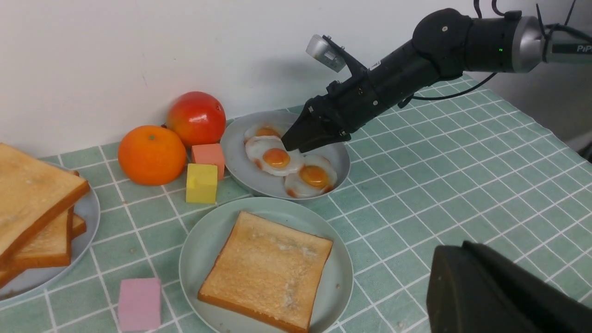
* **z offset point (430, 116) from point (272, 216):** 25.6 centimetres
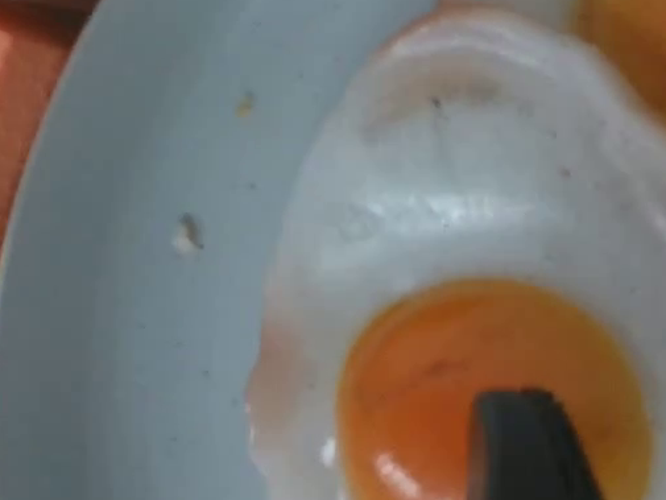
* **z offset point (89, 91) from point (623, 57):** 2.6 centimetres
